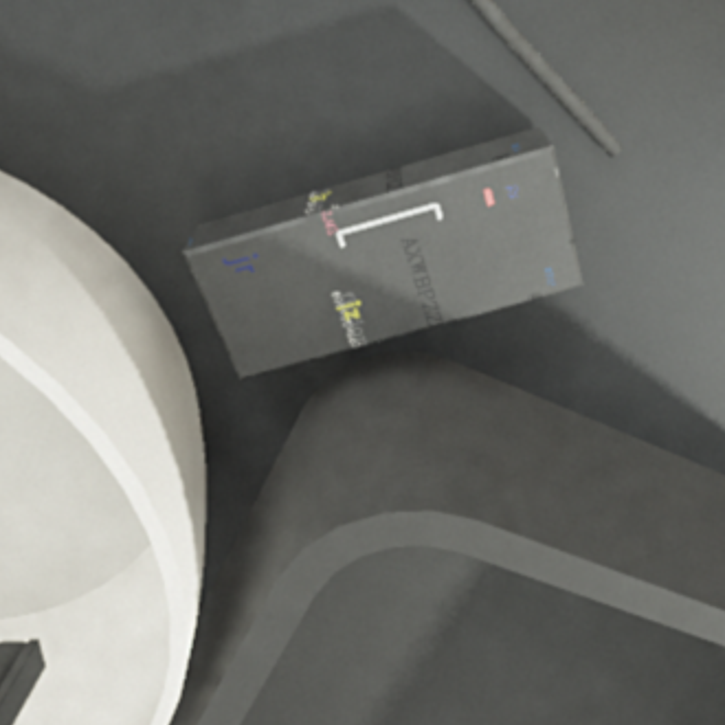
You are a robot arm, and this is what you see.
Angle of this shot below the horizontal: 61 degrees
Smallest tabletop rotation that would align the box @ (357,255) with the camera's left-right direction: 18 degrees
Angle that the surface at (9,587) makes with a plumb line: 90 degrees
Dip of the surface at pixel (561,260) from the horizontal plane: 1 degree
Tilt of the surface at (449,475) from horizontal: 90 degrees
